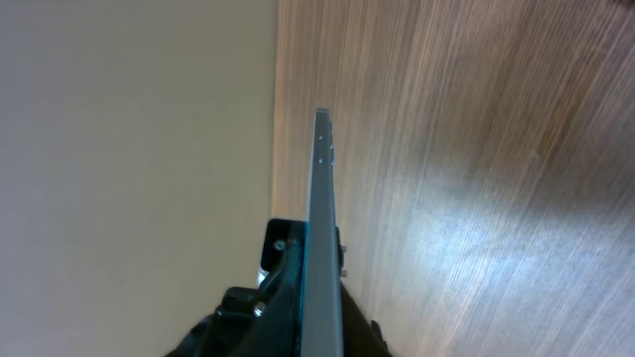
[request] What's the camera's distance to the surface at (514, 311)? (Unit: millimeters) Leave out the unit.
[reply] 337
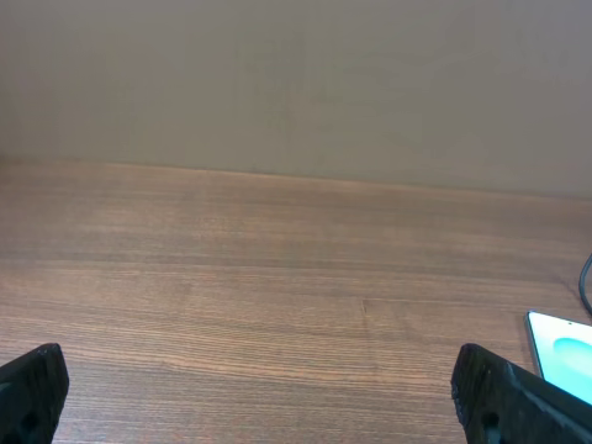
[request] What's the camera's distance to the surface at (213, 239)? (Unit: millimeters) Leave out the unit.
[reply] 454
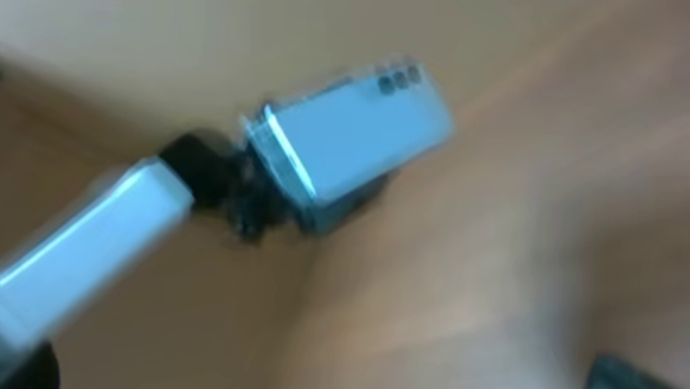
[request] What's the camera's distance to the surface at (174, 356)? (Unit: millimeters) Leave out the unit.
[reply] 978
